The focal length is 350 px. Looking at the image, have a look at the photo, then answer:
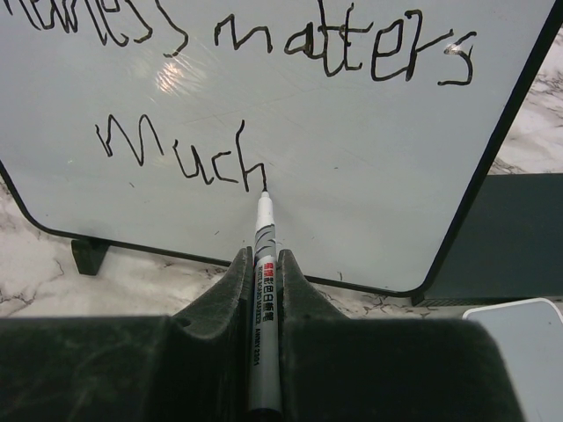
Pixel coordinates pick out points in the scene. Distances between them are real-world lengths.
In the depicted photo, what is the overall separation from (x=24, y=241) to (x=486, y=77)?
34.0cm

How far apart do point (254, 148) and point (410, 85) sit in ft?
0.27

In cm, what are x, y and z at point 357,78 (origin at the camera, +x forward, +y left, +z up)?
(15.3, -3.3, 6.0)

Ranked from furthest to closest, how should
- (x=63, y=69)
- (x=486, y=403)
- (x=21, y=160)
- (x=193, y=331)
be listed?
(x=21, y=160), (x=63, y=69), (x=193, y=331), (x=486, y=403)

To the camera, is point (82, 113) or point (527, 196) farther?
point (527, 196)

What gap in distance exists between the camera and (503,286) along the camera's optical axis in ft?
0.78

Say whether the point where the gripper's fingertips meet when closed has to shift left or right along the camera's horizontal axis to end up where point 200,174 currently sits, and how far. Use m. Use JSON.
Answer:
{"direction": "left", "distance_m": 0.044}

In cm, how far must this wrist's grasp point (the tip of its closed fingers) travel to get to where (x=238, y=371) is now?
6.9

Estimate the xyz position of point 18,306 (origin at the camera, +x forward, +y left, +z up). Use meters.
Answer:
(0.258, 0.202, -0.070)

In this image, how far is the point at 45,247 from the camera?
0.28 meters

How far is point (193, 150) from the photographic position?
19.4cm

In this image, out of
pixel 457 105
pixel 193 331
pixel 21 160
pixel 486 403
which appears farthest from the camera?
pixel 21 160

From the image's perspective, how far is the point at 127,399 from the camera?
0.04 m

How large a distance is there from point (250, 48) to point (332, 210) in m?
0.10

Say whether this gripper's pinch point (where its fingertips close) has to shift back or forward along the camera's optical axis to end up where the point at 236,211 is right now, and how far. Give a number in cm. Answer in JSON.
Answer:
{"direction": "forward", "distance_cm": 6.6}

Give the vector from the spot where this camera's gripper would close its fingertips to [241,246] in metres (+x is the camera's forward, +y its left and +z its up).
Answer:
(0.086, 0.023, -0.003)

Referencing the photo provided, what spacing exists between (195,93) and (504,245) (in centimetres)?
23.6

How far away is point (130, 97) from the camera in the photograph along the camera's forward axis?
18.0 cm

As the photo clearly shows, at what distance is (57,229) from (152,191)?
0.333 ft

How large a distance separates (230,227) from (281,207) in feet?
0.13

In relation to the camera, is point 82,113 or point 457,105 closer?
point 457,105

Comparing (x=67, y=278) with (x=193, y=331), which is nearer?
(x=193, y=331)

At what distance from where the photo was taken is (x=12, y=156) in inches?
8.74

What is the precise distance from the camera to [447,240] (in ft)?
0.65

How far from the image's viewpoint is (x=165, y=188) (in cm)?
21.5

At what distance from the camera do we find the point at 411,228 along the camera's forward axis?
0.651ft

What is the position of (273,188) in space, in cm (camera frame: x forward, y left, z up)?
(19.9, 0.6, 1.4)
